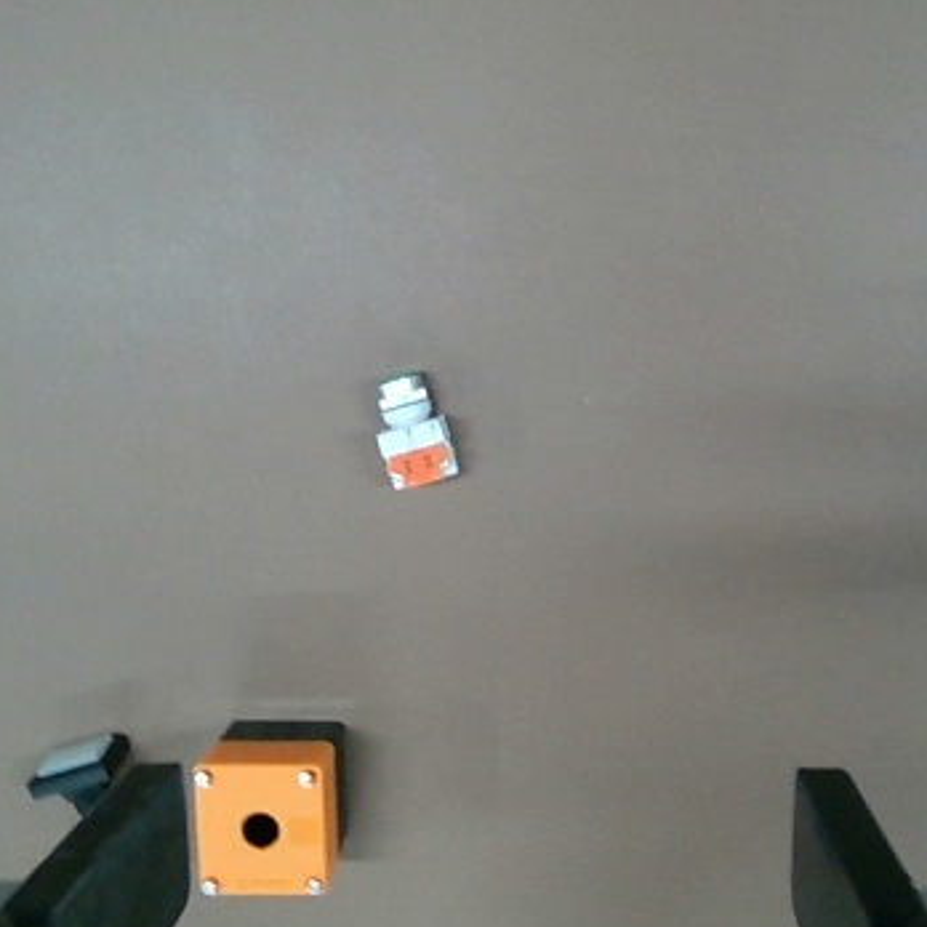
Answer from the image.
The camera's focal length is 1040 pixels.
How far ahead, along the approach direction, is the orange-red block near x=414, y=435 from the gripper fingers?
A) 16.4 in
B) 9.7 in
A
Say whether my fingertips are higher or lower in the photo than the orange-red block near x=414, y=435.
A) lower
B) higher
A
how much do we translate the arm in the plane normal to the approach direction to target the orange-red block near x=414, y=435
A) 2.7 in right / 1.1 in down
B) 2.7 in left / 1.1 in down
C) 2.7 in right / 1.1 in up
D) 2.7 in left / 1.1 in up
D
